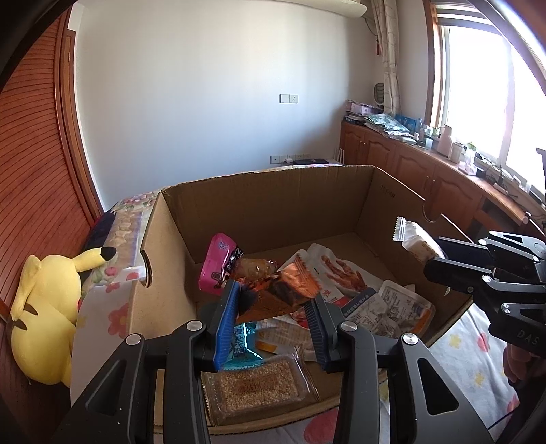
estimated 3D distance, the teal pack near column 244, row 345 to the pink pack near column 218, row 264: 90 mm
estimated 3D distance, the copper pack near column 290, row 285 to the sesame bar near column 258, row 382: 108 mm
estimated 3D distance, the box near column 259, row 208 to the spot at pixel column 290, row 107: 1606 mm
